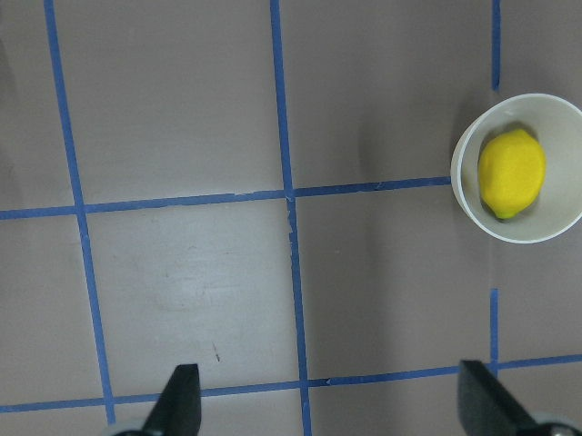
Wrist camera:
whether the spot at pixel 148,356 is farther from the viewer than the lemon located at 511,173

Yes.

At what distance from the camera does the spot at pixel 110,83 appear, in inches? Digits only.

18.2

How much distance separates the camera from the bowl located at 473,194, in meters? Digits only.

0.495

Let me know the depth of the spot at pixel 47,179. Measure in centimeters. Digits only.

47.5

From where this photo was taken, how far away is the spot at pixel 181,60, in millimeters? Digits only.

461

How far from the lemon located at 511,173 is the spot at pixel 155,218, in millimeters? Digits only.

394

